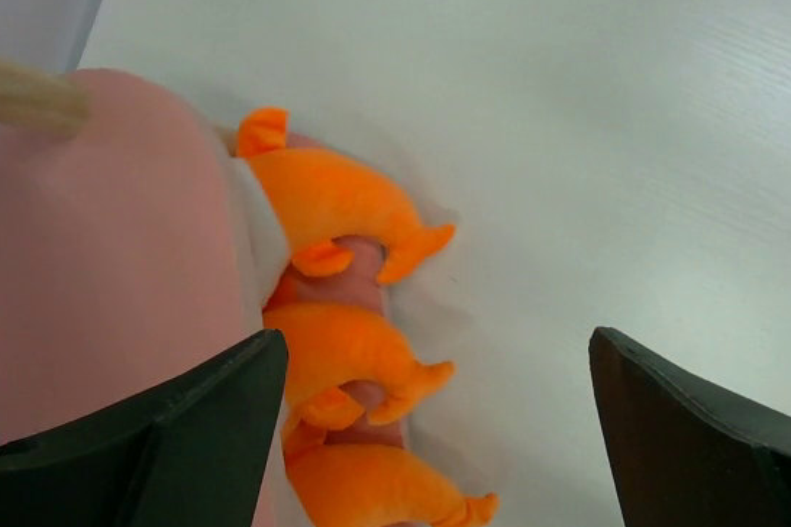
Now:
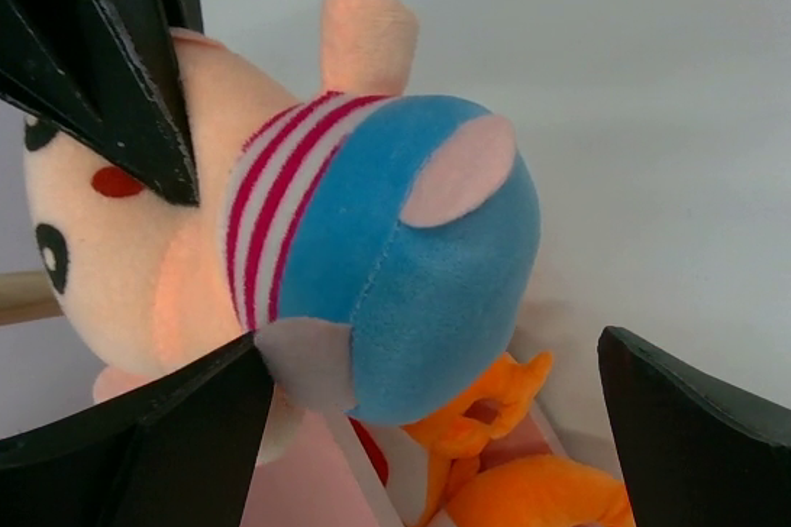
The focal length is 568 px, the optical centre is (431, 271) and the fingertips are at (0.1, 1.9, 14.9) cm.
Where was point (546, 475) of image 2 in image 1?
[405, 470]
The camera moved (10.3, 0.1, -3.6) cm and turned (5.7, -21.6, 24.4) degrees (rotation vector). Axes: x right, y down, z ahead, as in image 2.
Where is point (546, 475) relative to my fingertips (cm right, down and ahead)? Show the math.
Match in image 1: (405, 470)
Lens distortion: small
Corrected for the turn = (405, 470) rotated by (-5.7, 21.6, -24.4) degrees = (736, 499)
Disparity in x = 736 - 546 = 190 px
Pixels from centre = 736 - 431 = 305 px
Depth = (focal length × move right - pixels from centre × move ahead) / disparity = (568 × 10.3 - 305 × (-3.6)) / 190 = (5850.4 - (-1098)) / 190 = 6948.4 / 190 = 36.6 cm
Right of the camera ≈ 7.5 cm
Down from the camera ≈ 13.3 cm
Offset = (right, down, depth) - fingertips = (7.5, 13.3, 36.6) - (0.1, 1.9, 14.9) = (7.4, 11.4, 21.7) cm
Is that point where the fingertips would close? no
